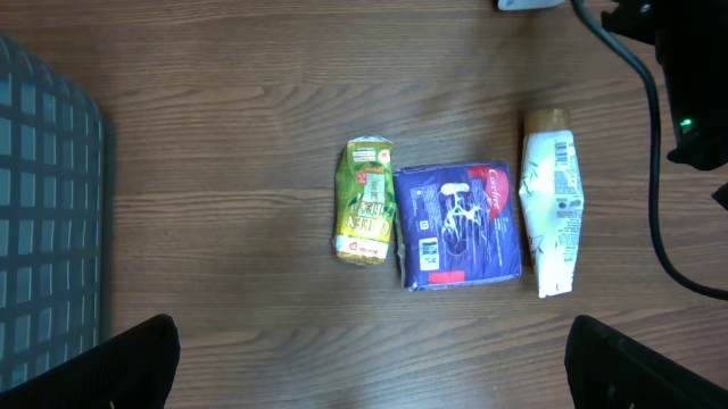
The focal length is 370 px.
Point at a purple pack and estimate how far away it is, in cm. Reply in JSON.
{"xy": [458, 250], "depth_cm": 37.6}
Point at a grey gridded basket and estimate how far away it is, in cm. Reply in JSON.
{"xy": [57, 140], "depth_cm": 31.3}
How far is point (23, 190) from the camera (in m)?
0.274
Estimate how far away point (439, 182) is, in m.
0.381
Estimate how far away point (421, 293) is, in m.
0.433
